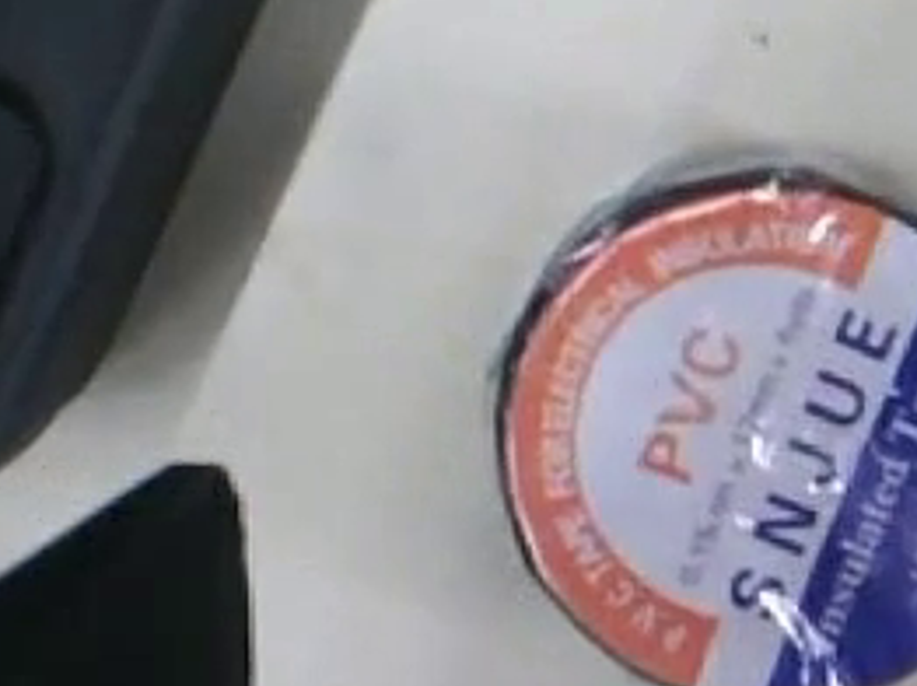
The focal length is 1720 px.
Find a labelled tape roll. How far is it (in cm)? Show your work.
Position in the image: (778, 453)
Edges: (653, 677), (891, 201)
Size in the image = sqrt((891 - 653)**2 + (677 - 201)**2) = 532 px
True size ~ 5.1 cm
Depth = focal length * true size / size in the image = 1720 * 5.1 / 532 = 16.5 cm
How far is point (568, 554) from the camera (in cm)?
16.4
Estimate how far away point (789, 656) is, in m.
0.164
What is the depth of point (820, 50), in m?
0.175
